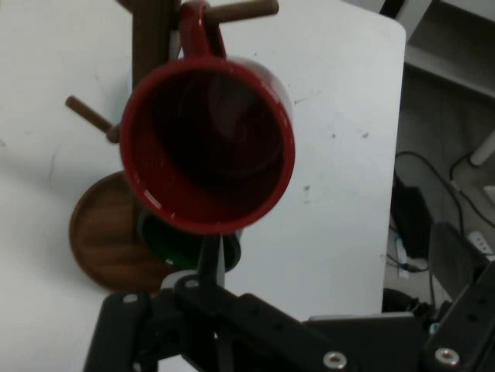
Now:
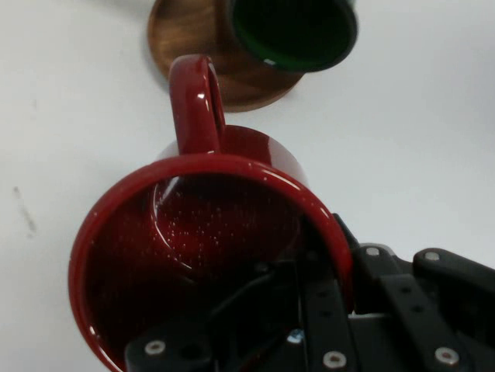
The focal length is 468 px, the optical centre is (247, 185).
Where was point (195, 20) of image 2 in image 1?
[116, 213]
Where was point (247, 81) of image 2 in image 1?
[151, 271]
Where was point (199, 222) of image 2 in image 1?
out of view
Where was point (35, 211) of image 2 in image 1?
out of view
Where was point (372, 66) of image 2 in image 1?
[263, 267]
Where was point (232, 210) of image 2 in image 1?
out of view
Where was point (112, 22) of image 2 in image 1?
[42, 204]
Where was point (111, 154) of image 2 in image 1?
[9, 328]
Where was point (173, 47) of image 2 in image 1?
[91, 234]
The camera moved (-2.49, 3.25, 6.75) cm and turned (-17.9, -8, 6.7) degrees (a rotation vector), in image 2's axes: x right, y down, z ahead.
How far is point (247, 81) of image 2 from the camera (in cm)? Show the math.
Same point in image 1: (151, 271)
Lens distortion: small
Without the rotation = (151, 271) rotated by (17.9, 8, -6.7) degrees = (220, 130)
Shift in y = 130 - 81 = 49 px
Pixels from centre = 130 - 185 = -55 px
Depth = (focal length × move down - pixels from centre × move ahead) / shift = (468 × 3.25 - (-55) × 6.75) / 49 = (1521 - (-371.25)) / 49 = 1892.25 / 49 = 38.6 cm
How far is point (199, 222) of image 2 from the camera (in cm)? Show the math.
Same point in image 1: out of view, so can't triangulate
Estimated depth ≈ 21.1 cm
